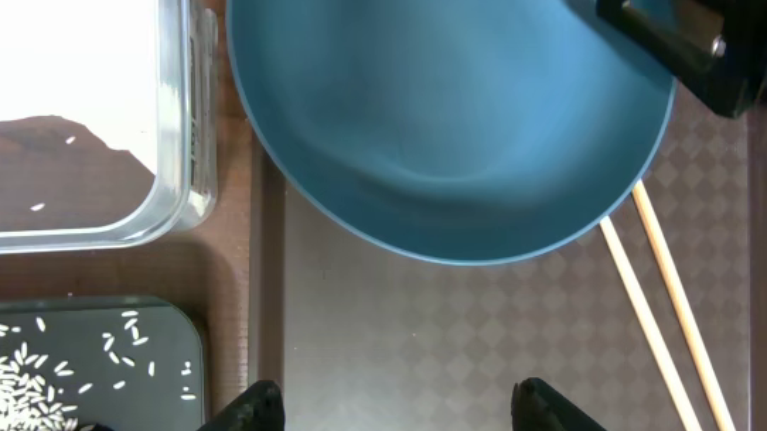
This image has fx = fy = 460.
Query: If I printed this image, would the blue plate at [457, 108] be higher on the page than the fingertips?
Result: Yes.
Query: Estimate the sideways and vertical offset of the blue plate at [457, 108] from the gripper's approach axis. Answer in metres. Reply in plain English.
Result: Aligning the claw with the blue plate at [457, 108] in the gripper's frame takes 0.031 metres right and 0.028 metres up.
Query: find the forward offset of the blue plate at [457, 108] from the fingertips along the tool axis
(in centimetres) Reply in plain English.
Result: The blue plate at [457, 108] lies ahead of the gripper tips, along the gripper axis, by 18.0 centimetres.
